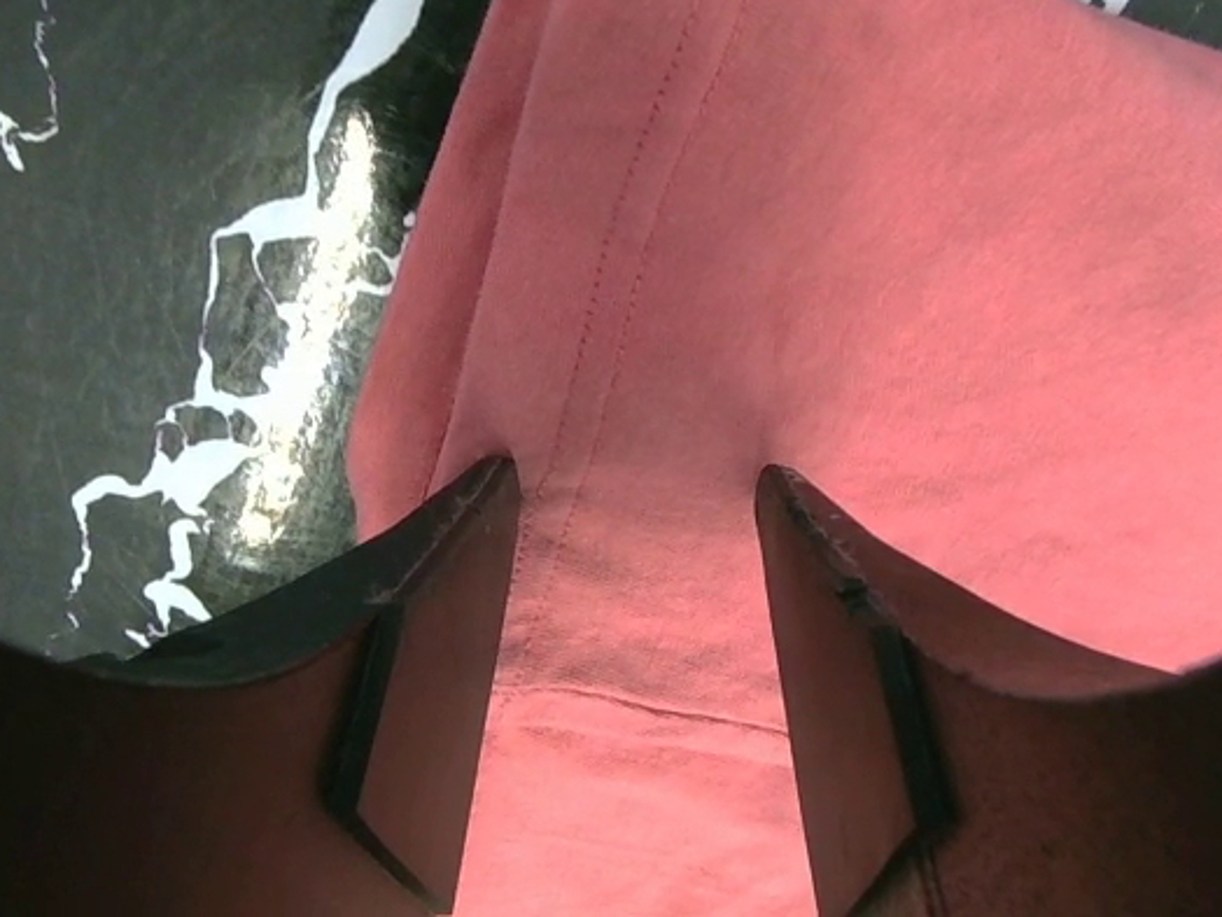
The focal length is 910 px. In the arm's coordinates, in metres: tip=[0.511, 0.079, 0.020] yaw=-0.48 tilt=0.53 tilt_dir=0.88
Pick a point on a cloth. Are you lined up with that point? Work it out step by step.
Cloth: pixel (875, 197)
Where the gripper would land: (632, 480)
Gap right in the picture ≈ 0.037 m
Gap up in the picture ≈ 0.046 m
Picture right, in the arm's axes = (cos(yaw), sin(yaw)) = (cos(-0.48), sin(-0.48)) = (0.887, -0.462)
Picture up, in the arm's axes = (-sin(yaw), cos(yaw)) = (0.462, 0.887)
Move = gap right × picture right + gap up × picture up = 0.037 × (0.887, -0.462) + 0.046 × (0.462, 0.887) = (0.054, 0.024) m
New position = tip + move = (0.511, 0.079) + (0.054, 0.024) = (0.565, 0.103) m
Distance to move = √(0.054² + 0.024²) = 0.059 m
Lined up (within 0.02 m)? 0.059 ≥ 0.02, so no
